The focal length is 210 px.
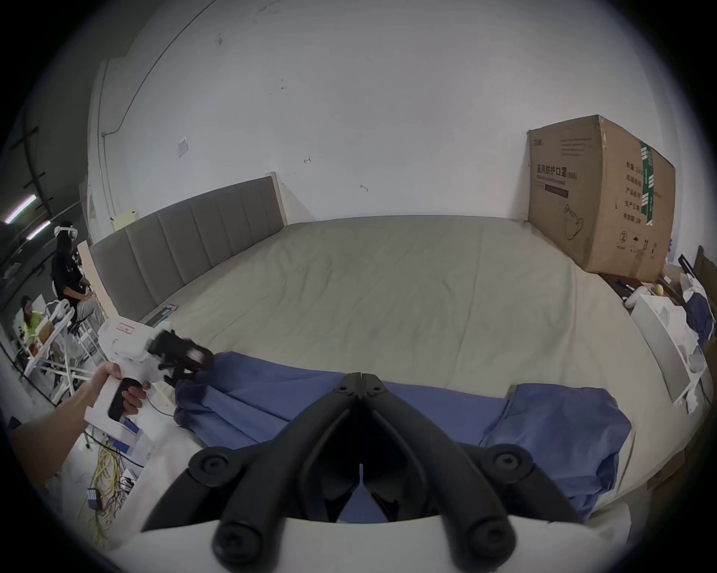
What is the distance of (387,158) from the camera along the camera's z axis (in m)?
1.00

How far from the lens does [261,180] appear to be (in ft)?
3.64

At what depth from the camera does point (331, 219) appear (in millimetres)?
1293

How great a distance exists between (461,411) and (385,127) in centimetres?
121.0

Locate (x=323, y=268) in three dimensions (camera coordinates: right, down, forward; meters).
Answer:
(-0.101, -0.055, 0.623)

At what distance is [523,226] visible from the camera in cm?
78.2

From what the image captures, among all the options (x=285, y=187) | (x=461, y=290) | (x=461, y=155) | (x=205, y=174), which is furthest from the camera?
(x=205, y=174)

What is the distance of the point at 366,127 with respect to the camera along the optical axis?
0.94 meters

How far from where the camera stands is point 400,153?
96.6 centimetres

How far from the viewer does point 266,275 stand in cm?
64.9

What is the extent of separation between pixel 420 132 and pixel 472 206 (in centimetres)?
47.7

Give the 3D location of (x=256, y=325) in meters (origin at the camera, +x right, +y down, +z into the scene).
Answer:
(-0.220, 0.084, 0.423)

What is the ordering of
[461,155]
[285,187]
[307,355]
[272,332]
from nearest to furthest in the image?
[307,355] → [272,332] → [461,155] → [285,187]

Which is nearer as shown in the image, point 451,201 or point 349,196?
point 451,201

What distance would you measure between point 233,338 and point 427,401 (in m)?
0.39

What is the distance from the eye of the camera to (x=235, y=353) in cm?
34.9

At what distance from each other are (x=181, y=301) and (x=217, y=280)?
16.2cm

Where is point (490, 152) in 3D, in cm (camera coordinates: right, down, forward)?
(67.1, -68.2, 79.9)

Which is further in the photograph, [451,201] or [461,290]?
[451,201]

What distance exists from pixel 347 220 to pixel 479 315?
0.94m

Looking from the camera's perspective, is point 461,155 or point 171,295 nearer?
point 171,295

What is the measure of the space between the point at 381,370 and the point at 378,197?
3.443ft

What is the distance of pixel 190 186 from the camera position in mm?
1525
